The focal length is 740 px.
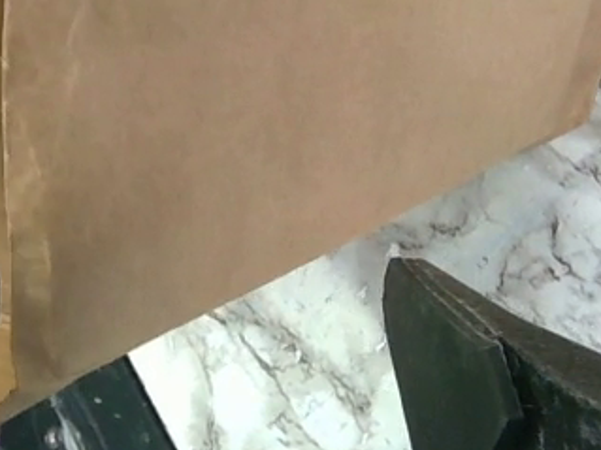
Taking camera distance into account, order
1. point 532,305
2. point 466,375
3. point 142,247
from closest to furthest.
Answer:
point 466,375, point 142,247, point 532,305

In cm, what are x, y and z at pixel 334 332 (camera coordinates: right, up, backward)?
(1.7, -5.6, -39.7)

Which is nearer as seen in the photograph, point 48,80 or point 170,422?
point 48,80

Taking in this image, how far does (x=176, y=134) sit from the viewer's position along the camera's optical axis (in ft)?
0.470

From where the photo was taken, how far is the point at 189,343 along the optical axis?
0.440 m

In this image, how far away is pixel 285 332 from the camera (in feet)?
1.346

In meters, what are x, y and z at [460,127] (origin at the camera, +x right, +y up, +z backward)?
(0.051, 0.032, -0.244)

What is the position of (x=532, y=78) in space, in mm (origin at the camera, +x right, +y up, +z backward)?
(84, 54, -277)

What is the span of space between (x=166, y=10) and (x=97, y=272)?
0.168 ft

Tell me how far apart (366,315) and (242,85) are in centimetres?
25.2

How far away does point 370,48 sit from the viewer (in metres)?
0.184

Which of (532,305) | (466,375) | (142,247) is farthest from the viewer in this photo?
(532,305)

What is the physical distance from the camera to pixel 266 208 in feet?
0.577

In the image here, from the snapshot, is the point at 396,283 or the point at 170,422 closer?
the point at 396,283

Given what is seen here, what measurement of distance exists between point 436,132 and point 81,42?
136mm

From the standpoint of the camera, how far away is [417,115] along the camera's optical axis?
21.8 cm

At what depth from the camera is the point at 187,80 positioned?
14.0 centimetres

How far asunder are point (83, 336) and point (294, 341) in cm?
27.0

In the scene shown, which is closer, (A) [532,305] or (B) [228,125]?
(B) [228,125]

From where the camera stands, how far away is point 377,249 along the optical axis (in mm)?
391

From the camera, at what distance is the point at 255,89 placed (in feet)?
0.512

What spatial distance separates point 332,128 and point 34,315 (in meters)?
0.087

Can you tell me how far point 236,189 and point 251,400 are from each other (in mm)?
273
